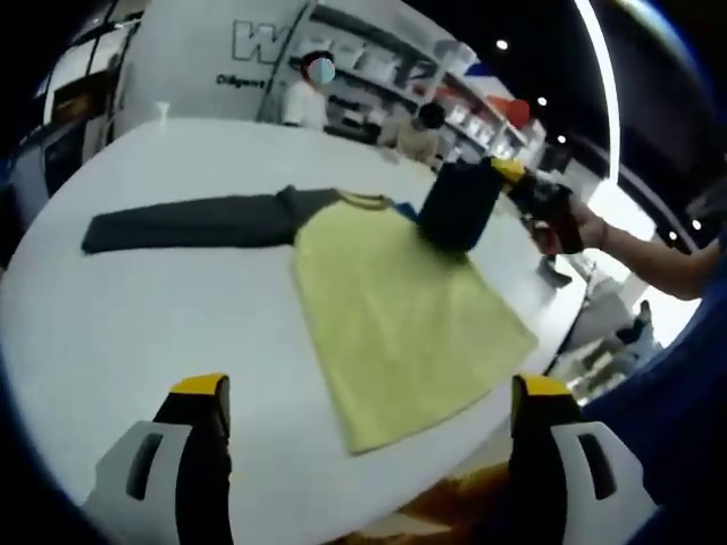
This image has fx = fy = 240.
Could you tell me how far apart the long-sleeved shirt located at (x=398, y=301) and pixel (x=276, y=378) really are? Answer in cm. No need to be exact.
18 cm
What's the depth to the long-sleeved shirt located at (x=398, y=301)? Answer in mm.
301 mm
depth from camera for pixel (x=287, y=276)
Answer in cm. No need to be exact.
26 cm
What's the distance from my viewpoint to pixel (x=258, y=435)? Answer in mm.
130 mm
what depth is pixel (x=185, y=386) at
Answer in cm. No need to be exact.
7 cm
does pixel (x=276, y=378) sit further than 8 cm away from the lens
yes
